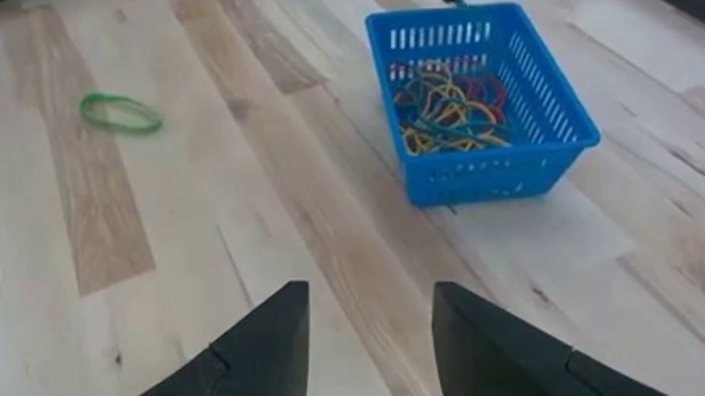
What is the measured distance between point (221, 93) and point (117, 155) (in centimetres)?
9.6

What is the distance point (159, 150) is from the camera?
1.285 ft

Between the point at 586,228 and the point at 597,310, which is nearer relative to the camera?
the point at 597,310

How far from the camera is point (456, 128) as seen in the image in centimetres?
37.9

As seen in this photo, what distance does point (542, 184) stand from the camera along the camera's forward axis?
0.345 meters

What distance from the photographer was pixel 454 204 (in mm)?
355

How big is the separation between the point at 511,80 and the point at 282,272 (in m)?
0.221

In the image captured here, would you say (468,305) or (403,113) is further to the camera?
(403,113)

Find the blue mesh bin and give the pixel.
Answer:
[479, 101]

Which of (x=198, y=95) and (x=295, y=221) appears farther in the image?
(x=198, y=95)

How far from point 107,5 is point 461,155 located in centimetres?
41.1

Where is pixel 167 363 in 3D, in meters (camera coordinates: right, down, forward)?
(-0.098, 0.088, 0.283)

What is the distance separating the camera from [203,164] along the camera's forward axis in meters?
0.382

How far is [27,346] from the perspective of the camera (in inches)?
11.39

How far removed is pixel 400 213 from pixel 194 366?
0.288 meters

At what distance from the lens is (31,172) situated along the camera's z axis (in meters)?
0.377

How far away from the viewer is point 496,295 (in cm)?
31.1

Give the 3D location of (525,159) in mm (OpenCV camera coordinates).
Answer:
(97, -22, 315)
